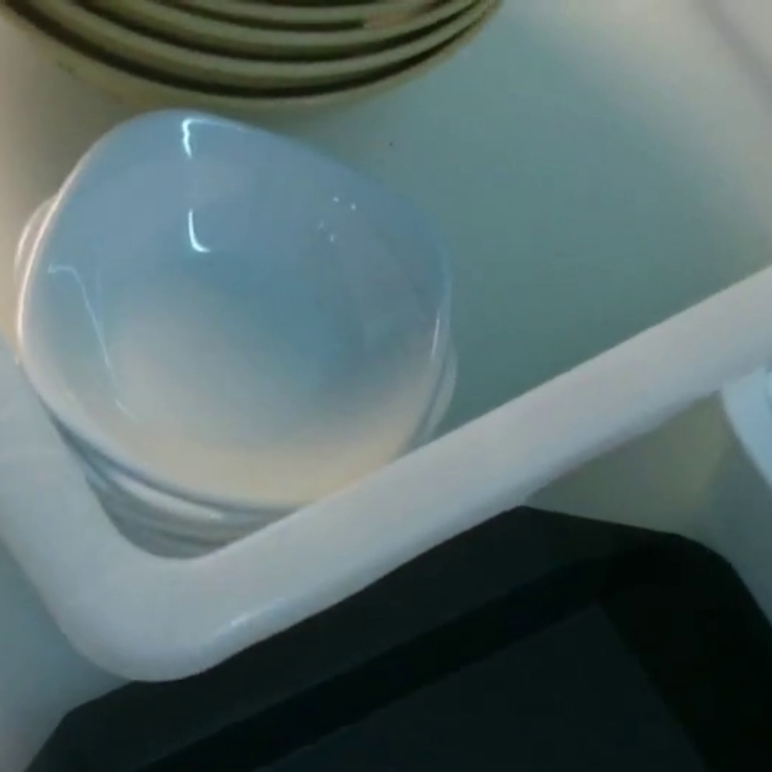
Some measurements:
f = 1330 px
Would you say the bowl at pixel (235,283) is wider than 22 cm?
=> No
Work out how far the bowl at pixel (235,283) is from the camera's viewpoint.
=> Approximately 434 mm
